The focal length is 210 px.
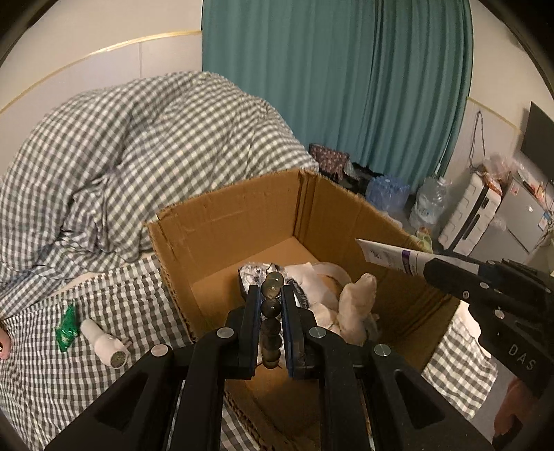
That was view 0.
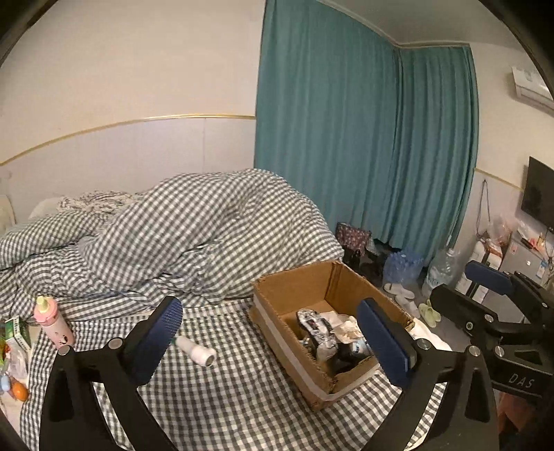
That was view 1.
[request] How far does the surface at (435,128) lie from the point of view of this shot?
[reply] 137.4 centimeters
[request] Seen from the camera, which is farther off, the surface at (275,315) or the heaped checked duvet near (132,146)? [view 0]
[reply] the heaped checked duvet near (132,146)
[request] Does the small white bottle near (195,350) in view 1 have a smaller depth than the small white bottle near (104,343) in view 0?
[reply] no
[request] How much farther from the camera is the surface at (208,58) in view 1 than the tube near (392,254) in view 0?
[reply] 76.7 centimeters
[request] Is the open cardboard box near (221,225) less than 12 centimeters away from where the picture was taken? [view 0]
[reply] no
